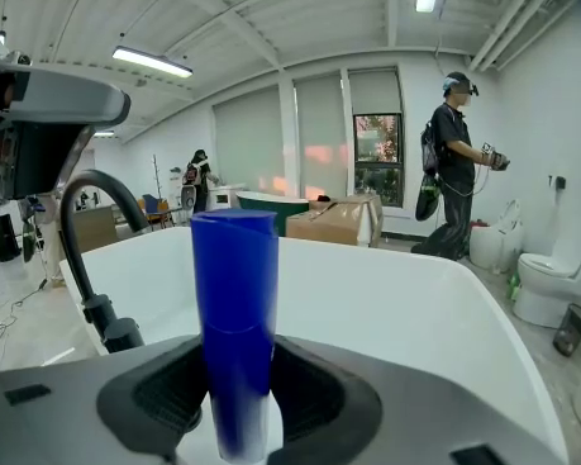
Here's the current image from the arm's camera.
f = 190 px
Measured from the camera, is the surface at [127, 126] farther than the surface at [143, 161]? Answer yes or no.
No.
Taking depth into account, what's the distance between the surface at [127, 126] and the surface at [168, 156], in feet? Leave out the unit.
4.3
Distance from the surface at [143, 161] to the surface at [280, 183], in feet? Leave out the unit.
13.8
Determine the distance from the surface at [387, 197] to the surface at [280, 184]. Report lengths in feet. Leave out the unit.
5.8
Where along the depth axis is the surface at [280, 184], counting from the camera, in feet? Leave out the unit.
11.1
